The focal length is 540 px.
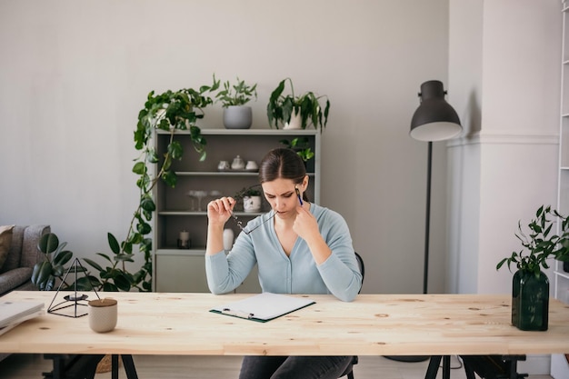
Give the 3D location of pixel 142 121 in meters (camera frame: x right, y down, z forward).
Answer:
(-0.99, -0.48, 3.79)

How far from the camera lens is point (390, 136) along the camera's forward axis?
4125mm

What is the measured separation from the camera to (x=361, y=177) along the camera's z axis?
4.14m

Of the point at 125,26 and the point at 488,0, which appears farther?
the point at 125,26

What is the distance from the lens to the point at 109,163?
412 cm

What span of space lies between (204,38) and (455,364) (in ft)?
9.48

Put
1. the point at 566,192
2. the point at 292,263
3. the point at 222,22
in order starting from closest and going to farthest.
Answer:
the point at 292,263 → the point at 566,192 → the point at 222,22

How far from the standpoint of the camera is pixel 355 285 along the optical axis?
2.01 metres

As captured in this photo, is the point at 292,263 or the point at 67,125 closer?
the point at 292,263

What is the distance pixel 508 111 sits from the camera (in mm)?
3303

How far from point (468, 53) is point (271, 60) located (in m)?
1.40

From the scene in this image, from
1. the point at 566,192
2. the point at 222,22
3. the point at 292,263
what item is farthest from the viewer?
the point at 222,22

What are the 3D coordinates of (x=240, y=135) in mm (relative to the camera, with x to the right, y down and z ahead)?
(-330, -401, 4066)

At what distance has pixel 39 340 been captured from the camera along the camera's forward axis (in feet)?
5.17

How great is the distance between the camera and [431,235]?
4172 mm

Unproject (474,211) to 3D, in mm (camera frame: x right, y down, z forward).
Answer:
(1218, 140, 3496)

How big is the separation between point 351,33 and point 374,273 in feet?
6.01

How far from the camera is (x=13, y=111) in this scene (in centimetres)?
411

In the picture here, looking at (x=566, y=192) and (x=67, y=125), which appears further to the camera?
(x=67, y=125)

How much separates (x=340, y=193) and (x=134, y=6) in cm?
209

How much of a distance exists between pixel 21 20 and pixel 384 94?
9.13ft

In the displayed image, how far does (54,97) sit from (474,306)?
11.2 feet

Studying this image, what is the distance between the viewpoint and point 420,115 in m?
3.40
